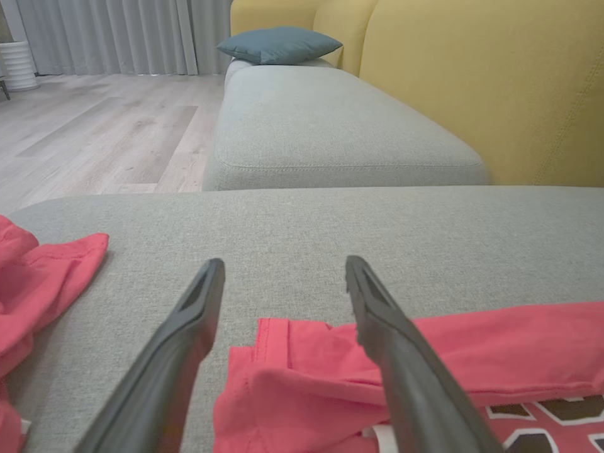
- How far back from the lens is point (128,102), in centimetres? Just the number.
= 218.6
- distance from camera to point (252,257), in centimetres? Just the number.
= 25.9
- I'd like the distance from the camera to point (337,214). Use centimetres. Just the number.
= 33.2
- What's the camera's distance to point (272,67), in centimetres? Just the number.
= 134.7
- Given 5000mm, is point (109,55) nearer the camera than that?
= yes
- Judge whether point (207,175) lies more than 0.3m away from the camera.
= yes
